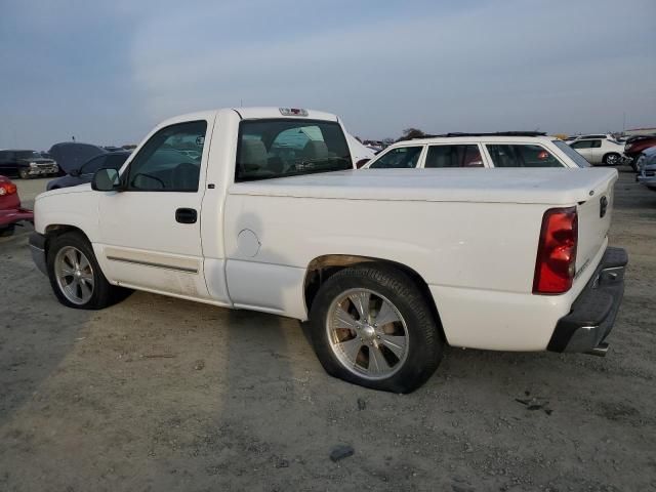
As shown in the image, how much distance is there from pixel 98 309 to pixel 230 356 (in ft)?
5.98

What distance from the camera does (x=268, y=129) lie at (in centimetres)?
398

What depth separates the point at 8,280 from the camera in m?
6.15

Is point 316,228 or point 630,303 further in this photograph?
point 630,303

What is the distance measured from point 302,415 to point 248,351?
1.02m

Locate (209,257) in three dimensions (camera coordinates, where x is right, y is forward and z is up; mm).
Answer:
(-860, 3609, -86)

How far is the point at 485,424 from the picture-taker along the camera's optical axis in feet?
9.27

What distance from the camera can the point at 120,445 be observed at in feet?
8.94

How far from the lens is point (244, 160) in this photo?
12.0ft

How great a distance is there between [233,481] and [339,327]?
1196mm

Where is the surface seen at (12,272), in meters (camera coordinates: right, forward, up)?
(-4.17, 6.57, -0.35)

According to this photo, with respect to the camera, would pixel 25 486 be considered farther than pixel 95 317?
No

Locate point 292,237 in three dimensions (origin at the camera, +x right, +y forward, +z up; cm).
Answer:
(-23, 320, 6)

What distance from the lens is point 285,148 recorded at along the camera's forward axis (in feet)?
13.7

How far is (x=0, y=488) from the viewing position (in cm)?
242

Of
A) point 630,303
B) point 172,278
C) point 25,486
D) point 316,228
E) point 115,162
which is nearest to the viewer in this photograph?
point 25,486

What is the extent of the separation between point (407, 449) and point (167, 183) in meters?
2.63

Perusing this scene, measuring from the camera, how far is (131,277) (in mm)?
4242

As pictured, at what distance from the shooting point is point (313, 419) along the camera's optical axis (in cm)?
293

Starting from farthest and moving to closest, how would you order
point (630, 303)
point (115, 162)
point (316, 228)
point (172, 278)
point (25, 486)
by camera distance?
point (115, 162), point (630, 303), point (172, 278), point (316, 228), point (25, 486)

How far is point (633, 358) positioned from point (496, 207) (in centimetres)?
193

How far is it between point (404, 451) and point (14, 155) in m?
29.6
